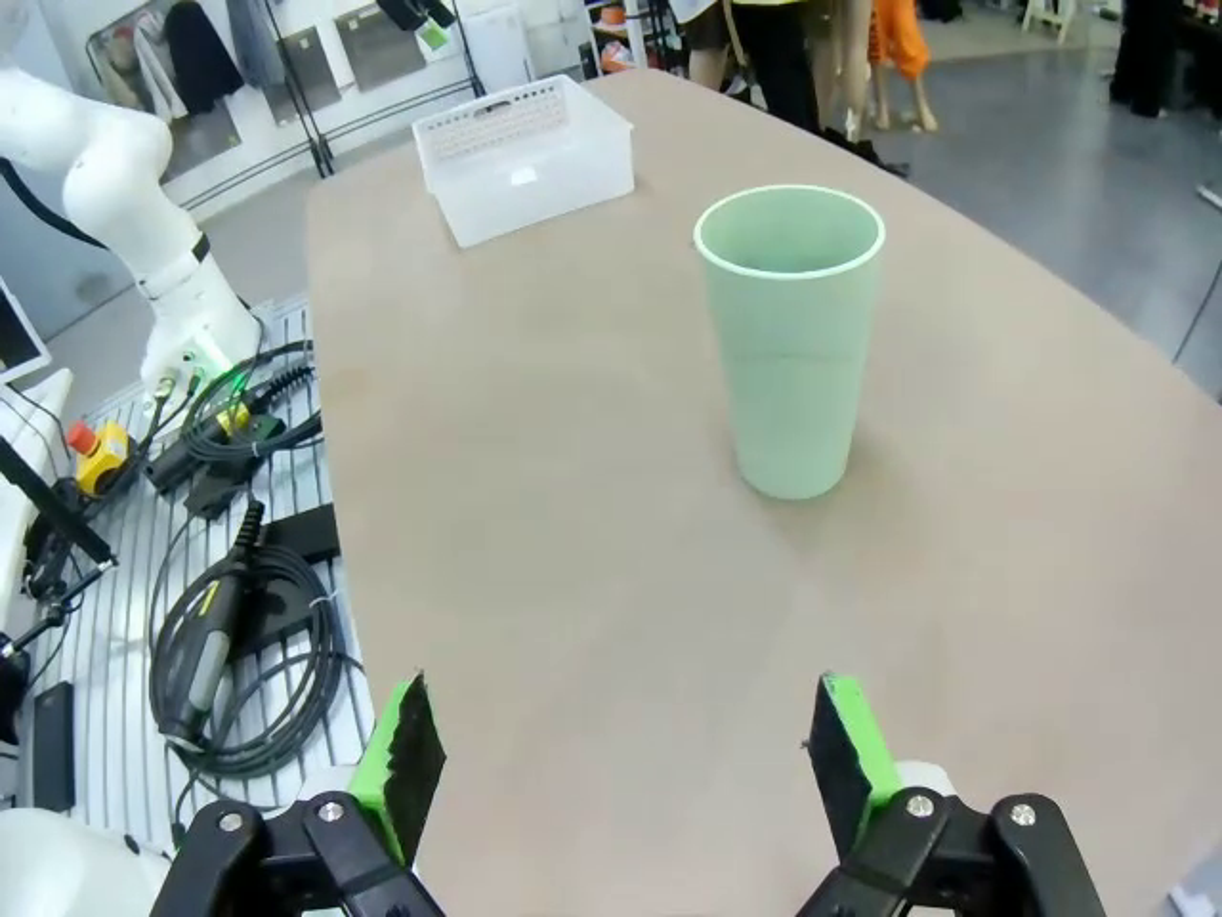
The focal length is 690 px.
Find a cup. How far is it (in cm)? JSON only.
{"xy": [787, 342], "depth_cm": 29.5}
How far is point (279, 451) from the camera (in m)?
0.732
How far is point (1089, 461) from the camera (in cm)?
36.5
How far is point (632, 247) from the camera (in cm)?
60.5
